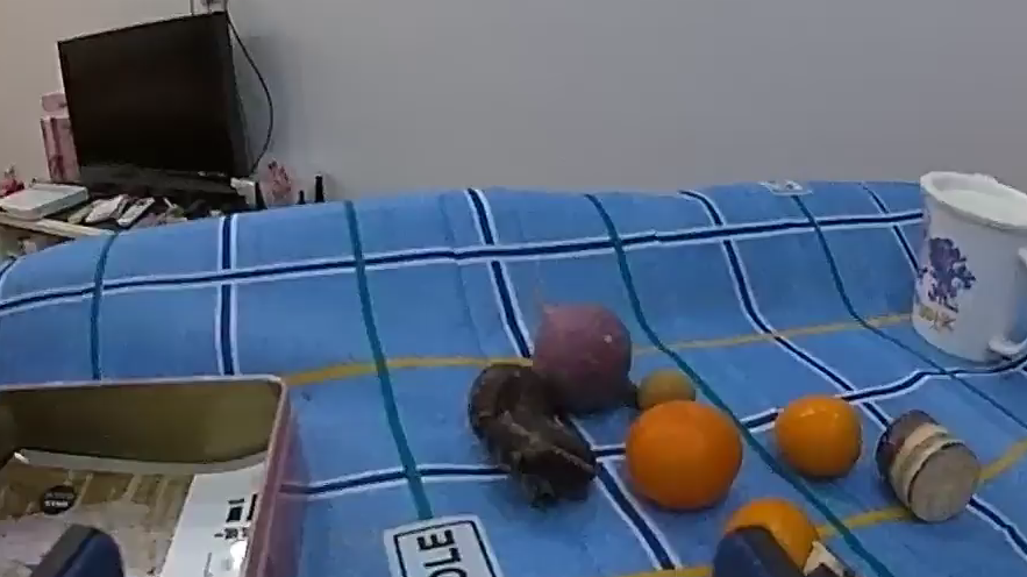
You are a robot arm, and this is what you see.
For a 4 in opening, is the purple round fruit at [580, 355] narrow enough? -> Yes
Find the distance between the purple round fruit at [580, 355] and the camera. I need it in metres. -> Close to 0.31 m.
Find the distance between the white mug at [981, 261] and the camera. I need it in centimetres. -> It's about 32 cm away.
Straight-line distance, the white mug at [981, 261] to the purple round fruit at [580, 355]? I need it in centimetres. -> 26 cm
